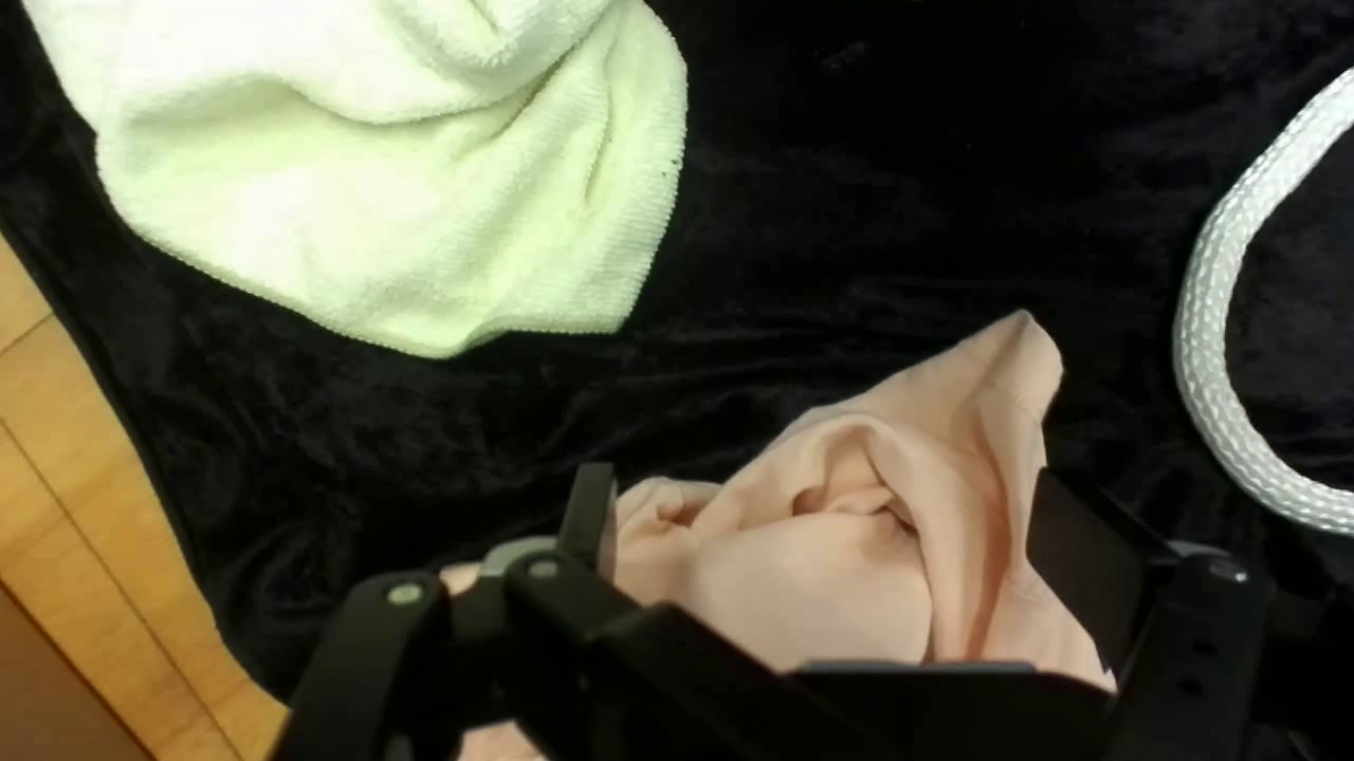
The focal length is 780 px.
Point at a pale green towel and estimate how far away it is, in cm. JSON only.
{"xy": [423, 202], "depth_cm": 25.9}
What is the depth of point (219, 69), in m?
0.238
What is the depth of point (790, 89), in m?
0.259
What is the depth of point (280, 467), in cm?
26.7
